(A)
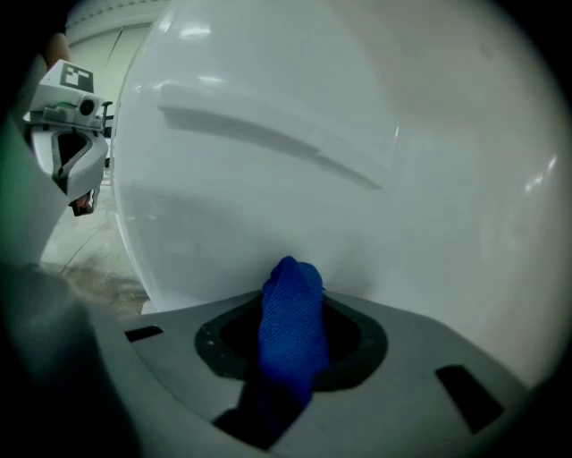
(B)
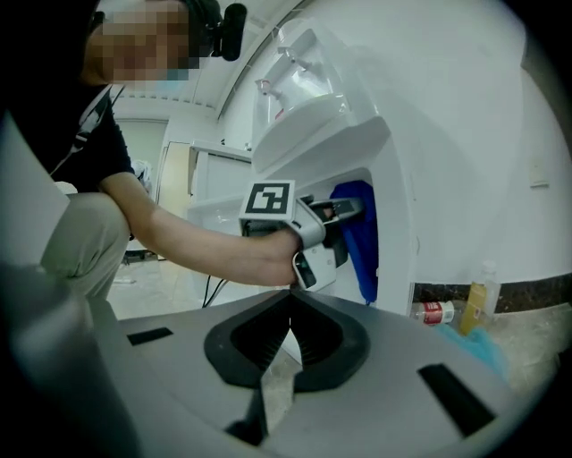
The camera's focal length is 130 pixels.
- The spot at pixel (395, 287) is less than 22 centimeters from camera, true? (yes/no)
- Yes.
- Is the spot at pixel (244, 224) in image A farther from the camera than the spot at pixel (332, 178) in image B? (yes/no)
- No.
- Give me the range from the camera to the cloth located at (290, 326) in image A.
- 7.0 centimeters.
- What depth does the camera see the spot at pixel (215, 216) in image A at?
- 6.0 centimeters.
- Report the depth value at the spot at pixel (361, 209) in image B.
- 17.3 centimeters.
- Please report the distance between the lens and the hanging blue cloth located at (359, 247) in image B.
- 17.0 centimeters.
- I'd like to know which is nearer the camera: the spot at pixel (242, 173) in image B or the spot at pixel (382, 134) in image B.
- The spot at pixel (382, 134) in image B.
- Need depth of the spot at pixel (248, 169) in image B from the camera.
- 84.4 centimeters.
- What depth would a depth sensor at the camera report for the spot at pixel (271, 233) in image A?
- 7.2 centimeters.
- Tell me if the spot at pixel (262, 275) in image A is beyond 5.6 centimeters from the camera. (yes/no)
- Yes.
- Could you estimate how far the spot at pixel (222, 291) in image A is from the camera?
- 7.6 centimeters.
